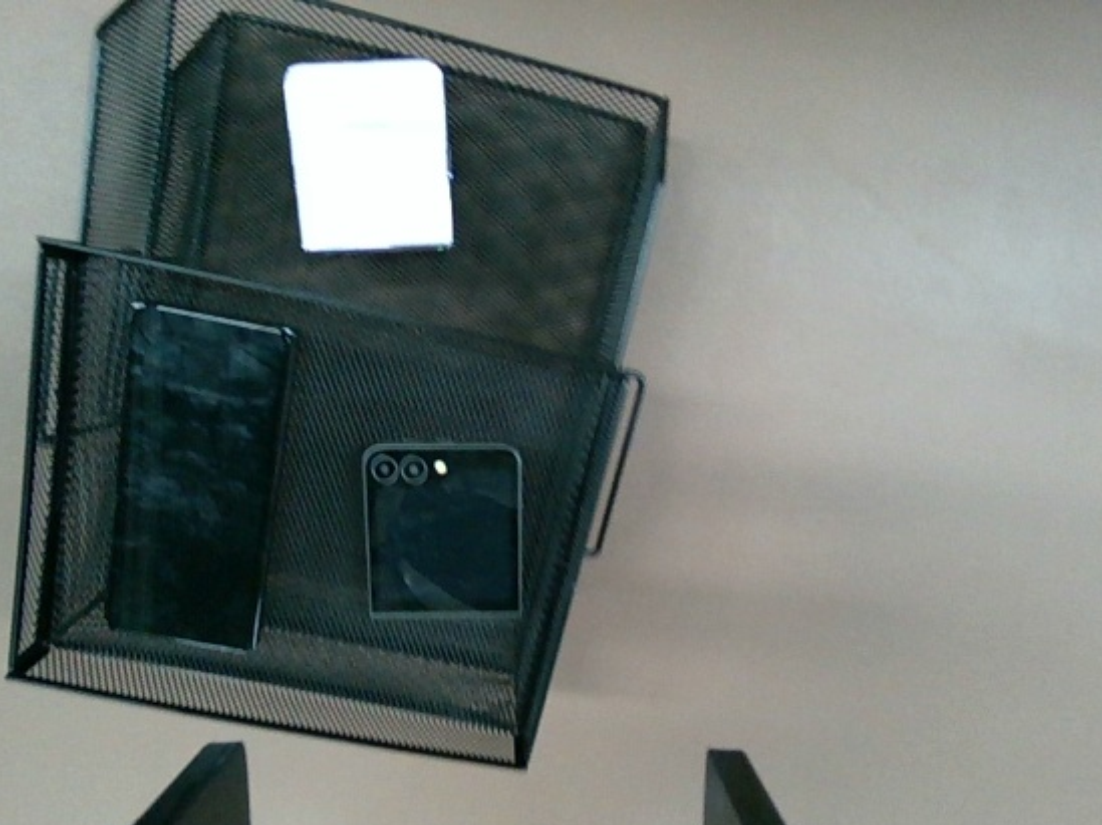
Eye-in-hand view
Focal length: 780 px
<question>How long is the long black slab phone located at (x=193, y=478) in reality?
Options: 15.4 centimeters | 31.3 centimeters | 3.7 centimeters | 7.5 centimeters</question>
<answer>15.4 centimeters</answer>
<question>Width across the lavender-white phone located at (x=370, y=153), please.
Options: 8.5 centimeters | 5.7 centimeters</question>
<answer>8.5 centimeters</answer>
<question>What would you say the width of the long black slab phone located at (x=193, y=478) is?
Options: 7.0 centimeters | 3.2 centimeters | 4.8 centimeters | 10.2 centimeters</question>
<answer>7.0 centimeters</answer>
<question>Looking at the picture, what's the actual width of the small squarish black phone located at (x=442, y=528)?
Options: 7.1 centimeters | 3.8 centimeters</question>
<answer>7.1 centimeters</answer>
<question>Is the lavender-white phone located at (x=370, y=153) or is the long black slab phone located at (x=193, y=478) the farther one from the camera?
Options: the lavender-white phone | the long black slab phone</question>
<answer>the lavender-white phone</answer>
